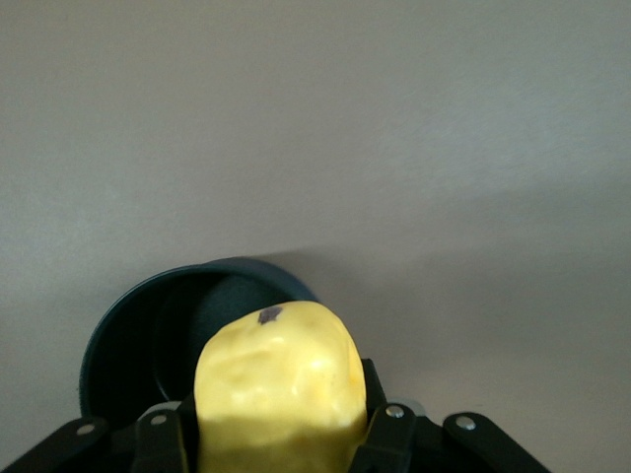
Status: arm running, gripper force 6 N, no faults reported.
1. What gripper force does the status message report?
The reported gripper force is 6 N.
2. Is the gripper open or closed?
The gripper is partly open, with its jaws on either side of a yellow object.
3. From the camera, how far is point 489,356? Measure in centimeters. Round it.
about 31 centimetres
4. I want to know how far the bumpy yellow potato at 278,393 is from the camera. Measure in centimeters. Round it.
about 11 centimetres
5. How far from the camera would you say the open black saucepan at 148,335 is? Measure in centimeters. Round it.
about 30 centimetres
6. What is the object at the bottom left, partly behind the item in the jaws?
It is a dark, open, round container that looks like a pot or bowl.
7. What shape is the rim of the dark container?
Round
